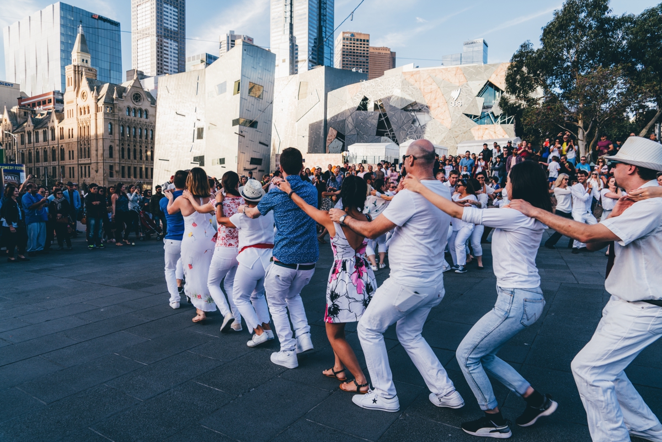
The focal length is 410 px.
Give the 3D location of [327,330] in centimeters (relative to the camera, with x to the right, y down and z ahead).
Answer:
(-2, 87, 325)

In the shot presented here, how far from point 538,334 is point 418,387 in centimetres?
192

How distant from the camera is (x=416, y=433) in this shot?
8.68 feet

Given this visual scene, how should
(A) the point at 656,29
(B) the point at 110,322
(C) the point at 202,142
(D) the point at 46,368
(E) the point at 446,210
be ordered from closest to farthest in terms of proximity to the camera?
(E) the point at 446,210 < (D) the point at 46,368 < (B) the point at 110,322 < (A) the point at 656,29 < (C) the point at 202,142

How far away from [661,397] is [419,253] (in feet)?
7.38

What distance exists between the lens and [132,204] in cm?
1357

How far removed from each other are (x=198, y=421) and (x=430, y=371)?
5.37 feet

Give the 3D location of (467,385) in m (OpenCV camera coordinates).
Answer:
(1.11, 1.34, 3.33)

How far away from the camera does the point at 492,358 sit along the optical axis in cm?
269

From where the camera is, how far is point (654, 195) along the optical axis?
7.06ft

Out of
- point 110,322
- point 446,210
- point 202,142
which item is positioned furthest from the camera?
point 202,142

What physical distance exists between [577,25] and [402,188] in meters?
28.9

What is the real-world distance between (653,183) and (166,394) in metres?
3.58

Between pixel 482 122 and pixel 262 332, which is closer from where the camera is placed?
pixel 262 332

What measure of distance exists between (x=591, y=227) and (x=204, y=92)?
106ft

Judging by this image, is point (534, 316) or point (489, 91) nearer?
point (534, 316)

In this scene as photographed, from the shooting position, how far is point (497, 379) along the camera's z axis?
2721 millimetres

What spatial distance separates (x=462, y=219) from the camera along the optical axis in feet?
8.33

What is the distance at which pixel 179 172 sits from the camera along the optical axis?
5.28 metres

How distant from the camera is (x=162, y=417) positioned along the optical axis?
2.88m

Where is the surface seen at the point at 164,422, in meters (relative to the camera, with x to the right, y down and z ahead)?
(-1.15, 1.39, 2.82)

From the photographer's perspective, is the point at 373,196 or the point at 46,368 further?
the point at 373,196

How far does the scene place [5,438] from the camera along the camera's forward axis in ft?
8.68
